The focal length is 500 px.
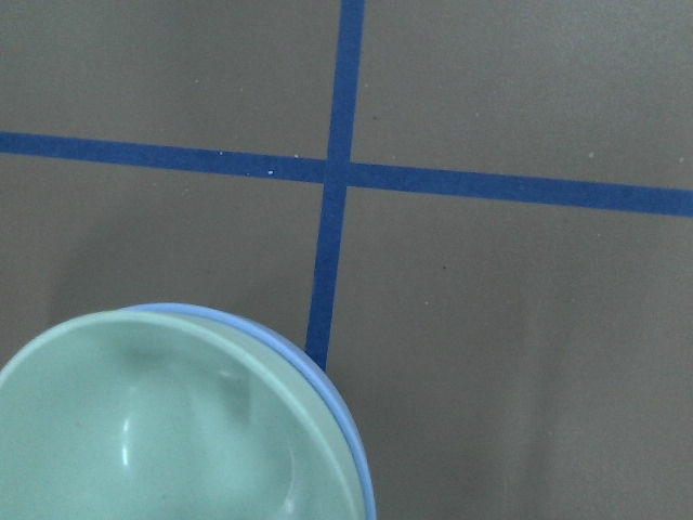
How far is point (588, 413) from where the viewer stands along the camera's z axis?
19.4 cm

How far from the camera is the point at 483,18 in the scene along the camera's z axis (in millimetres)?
199

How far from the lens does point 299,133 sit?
21.2cm

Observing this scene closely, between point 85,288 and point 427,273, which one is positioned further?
point 85,288

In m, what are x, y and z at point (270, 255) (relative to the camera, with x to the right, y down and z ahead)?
(-0.033, -0.001, 0.214)

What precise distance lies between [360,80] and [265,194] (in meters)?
0.062

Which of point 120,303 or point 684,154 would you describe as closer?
point 684,154

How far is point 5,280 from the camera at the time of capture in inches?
9.27

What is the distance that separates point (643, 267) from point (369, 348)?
0.111 meters

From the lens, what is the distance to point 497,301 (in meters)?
0.199

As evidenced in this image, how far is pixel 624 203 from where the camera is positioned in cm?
19.2

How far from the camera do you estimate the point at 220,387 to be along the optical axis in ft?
0.653

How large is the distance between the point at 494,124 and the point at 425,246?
2.20 inches

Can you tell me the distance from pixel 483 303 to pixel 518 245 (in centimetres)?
2.7

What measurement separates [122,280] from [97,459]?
0.076m

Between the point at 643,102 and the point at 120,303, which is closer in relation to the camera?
the point at 643,102

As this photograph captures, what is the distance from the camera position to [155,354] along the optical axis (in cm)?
19.0

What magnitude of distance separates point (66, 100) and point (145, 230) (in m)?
0.072

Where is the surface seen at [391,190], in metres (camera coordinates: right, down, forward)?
(0.018, -0.028, 0.206)

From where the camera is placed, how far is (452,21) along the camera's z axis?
20.1 centimetres

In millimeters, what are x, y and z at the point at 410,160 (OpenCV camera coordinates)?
(26, -40, 204)
